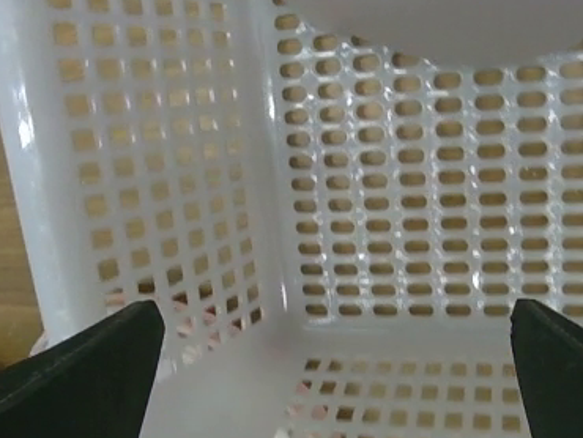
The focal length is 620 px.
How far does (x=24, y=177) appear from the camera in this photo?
0.615 ft

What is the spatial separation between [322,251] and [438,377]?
7.4cm

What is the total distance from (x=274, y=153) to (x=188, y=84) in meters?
0.055

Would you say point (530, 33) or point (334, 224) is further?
point (334, 224)

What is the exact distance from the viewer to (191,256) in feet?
0.770

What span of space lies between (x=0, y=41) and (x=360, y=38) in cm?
13.2

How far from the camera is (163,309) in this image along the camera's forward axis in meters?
0.223

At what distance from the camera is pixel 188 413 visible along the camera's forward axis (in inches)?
9.01

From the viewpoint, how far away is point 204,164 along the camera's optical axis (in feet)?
0.790

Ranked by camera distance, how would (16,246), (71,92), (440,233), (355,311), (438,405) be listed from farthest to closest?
(16,246) > (355,311) > (440,233) > (438,405) > (71,92)

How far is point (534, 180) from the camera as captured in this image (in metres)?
0.238

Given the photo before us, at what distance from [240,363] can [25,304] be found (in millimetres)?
145

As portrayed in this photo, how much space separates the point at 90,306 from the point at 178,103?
0.258 ft

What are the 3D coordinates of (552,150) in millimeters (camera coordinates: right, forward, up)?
(102, 233, 27)

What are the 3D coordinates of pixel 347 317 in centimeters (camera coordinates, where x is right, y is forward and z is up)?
(2.6, 27.8, -4.5)

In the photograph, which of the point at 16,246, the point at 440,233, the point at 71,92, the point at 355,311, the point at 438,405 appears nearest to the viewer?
the point at 71,92

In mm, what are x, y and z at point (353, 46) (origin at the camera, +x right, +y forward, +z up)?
(26, 253, 70)

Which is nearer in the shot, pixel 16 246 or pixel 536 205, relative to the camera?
pixel 536 205

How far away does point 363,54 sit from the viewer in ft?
0.829

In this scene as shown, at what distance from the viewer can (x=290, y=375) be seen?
0.852ft

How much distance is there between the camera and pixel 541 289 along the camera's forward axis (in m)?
0.247

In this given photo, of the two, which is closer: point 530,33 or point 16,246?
point 530,33

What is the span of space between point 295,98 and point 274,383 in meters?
0.120
